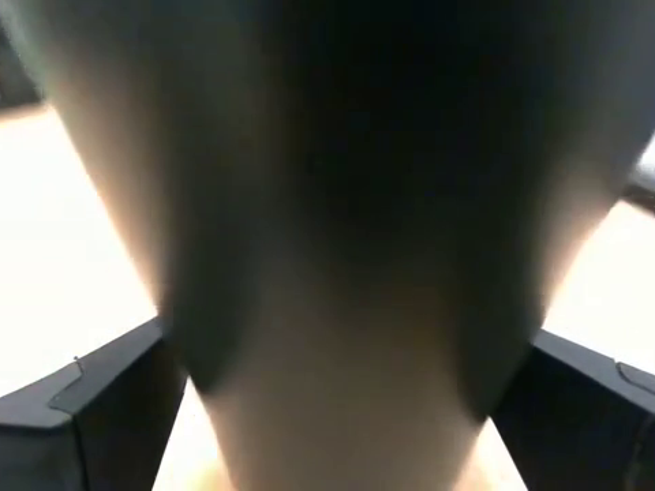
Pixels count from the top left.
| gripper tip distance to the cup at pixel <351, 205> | 66 millimetres. |
